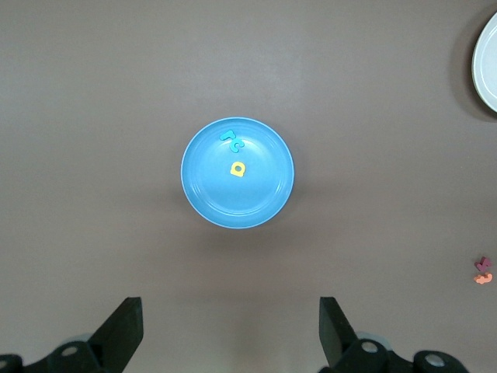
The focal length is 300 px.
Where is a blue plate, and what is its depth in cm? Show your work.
Pixel: (233, 203)
Edges: (197, 133), (277, 213)
Size in the image = √((277 - 197)² + (213 - 133)²) = 113 px
True size ≈ 19.9 cm
Depth = focal length · true size / size in the image = 300 · 19.9 / 113 = 52.8 cm
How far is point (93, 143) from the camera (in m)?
0.542
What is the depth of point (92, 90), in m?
0.523
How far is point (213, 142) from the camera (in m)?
0.534
